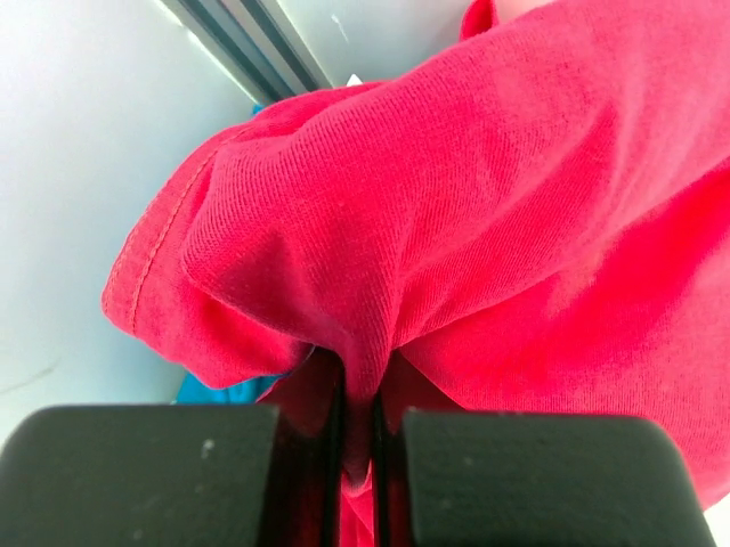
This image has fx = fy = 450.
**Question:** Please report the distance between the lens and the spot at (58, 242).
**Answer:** about 17.2cm

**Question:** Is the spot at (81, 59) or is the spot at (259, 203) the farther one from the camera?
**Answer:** the spot at (81, 59)

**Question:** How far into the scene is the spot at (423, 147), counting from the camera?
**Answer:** about 9.1cm

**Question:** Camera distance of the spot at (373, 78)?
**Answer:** about 25.2cm

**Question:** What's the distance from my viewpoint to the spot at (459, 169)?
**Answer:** about 9.4cm

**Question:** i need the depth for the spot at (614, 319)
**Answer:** about 14.0cm

